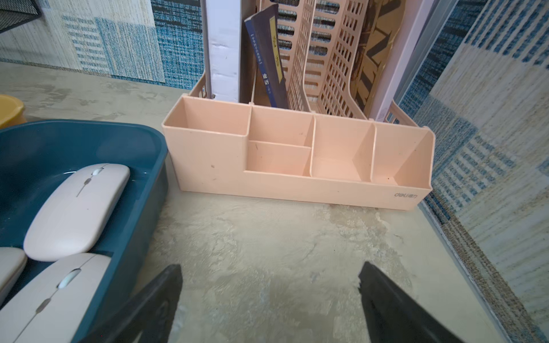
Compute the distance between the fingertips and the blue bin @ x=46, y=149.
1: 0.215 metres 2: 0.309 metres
2
